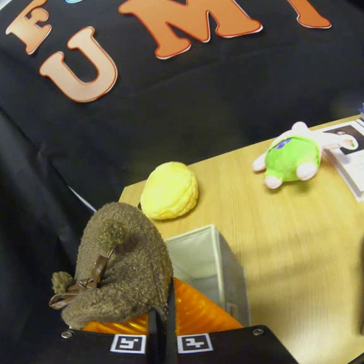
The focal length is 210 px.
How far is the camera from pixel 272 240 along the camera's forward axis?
14.54 inches

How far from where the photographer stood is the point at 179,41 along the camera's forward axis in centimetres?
50.6

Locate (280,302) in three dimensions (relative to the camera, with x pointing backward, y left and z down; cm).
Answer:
(-26.2, -17.2, 22.6)

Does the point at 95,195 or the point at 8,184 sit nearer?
the point at 8,184

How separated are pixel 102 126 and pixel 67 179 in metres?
0.393

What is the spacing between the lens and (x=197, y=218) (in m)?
0.509

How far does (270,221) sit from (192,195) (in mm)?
198

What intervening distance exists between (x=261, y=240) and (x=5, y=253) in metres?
0.857

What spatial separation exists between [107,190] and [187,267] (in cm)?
78.8

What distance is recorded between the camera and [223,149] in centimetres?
75.8

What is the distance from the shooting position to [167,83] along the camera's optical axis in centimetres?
61.7

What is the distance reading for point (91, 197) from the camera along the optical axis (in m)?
1.013

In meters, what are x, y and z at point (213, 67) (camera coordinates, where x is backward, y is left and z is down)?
(-0.561, -0.107, -0.414)

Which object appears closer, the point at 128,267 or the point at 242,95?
the point at 128,267

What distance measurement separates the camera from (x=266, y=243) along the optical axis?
1.218 feet

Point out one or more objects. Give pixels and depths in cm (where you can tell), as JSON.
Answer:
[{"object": "brown fuzzy shoe", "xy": [122, 267], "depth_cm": 11.5}, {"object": "open grey storage box", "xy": [223, 264]}, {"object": "yellow round plush", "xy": [169, 191], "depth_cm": 48.6}, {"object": "wooden table", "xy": [302, 242], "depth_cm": 33.1}]

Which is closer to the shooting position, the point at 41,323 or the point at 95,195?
the point at 41,323

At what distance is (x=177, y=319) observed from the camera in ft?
0.276
